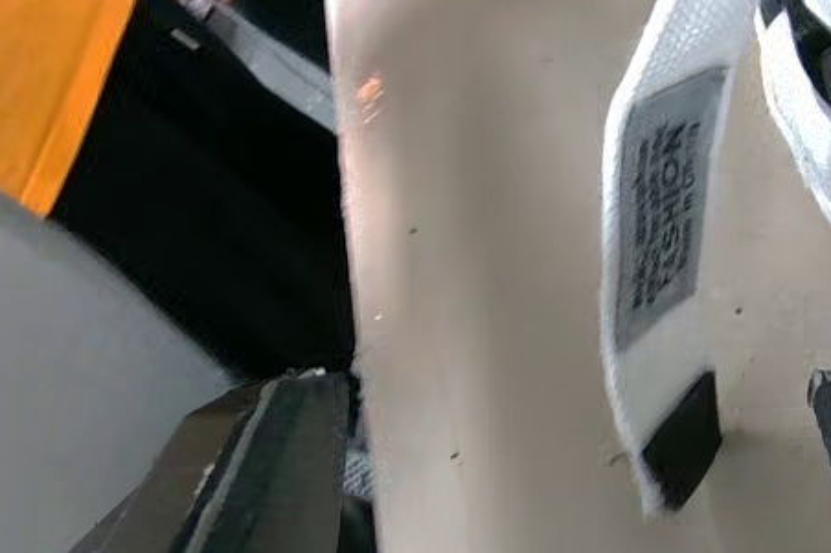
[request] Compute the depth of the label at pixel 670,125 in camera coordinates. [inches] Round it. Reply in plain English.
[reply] The distance between the lens and the label at pixel 670,125 is 3 inches.
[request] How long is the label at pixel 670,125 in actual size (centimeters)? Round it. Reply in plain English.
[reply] The true length of the label at pixel 670,125, not its pixel size, is 3 centimeters.
